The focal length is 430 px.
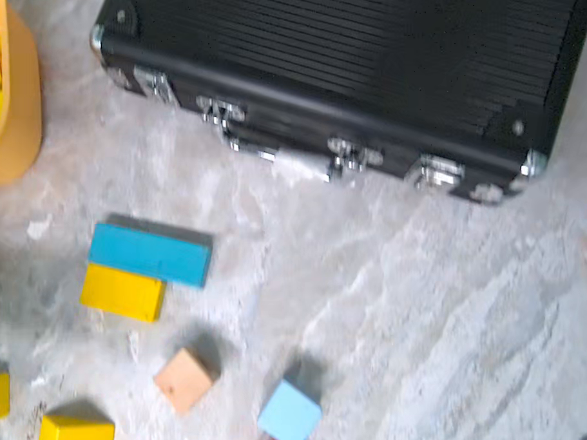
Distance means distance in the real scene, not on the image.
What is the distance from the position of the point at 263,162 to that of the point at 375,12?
0.377 ft

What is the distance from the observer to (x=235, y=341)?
0.308 metres

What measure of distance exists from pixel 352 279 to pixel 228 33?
7.06 inches

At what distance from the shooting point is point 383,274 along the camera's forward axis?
32.5cm

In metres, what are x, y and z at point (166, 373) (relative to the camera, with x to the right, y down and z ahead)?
(-0.084, 0.095, 0.272)

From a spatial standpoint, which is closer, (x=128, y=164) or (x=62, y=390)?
(x=62, y=390)

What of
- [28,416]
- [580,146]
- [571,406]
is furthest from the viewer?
[580,146]

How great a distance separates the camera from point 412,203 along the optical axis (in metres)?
0.338

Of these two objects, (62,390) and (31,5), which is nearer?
(62,390)

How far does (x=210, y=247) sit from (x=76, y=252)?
0.107m

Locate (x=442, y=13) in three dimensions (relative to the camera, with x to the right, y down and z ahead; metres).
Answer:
(0.087, -0.118, 0.303)

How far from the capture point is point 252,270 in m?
0.320

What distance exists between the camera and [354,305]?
0.319 metres

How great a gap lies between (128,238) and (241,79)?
132 millimetres

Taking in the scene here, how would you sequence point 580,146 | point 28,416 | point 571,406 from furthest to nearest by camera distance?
point 580,146 → point 571,406 → point 28,416

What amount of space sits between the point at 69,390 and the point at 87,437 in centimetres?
3.8

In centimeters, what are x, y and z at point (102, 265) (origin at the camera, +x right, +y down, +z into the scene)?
(-14.2, 3.1, 30.1)

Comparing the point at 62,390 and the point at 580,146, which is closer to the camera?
the point at 62,390

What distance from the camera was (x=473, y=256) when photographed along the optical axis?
0.331 m

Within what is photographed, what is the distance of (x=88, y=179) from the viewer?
32.9 centimetres

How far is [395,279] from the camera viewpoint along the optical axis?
325 millimetres

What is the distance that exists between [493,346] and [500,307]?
2.5 cm

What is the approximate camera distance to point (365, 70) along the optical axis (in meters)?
0.293
